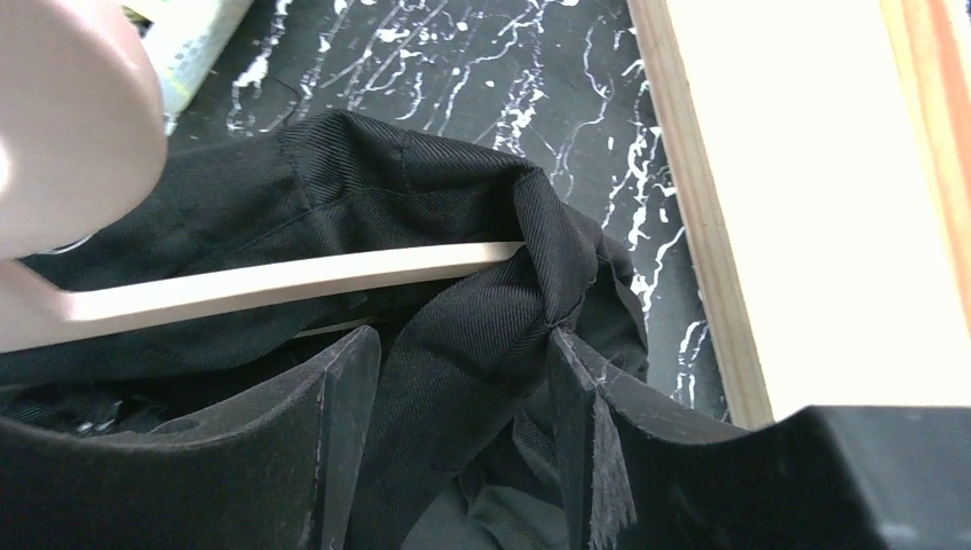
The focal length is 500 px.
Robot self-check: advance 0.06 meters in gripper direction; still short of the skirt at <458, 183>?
No.
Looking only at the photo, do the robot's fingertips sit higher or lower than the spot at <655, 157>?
Lower.
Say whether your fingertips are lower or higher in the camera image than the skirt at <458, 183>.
Lower.
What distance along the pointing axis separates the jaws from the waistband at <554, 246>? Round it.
0.02 meters.
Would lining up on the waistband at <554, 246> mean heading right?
Yes.
